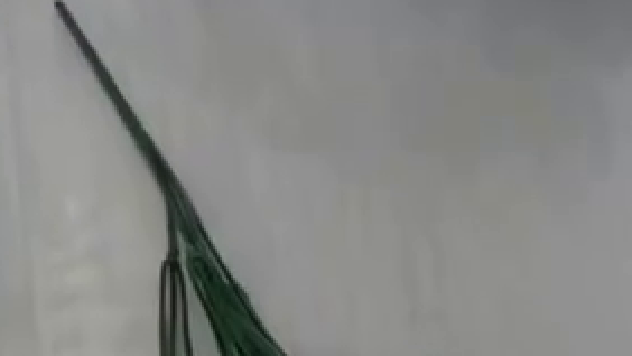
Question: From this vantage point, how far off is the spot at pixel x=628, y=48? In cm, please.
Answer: 33.5

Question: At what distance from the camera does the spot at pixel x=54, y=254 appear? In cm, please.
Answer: 26.4

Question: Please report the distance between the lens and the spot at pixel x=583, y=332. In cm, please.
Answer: 26.4

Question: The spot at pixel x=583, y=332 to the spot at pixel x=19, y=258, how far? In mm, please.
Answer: 209

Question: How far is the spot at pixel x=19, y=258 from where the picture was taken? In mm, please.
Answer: 262

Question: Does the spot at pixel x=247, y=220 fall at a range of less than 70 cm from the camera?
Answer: yes

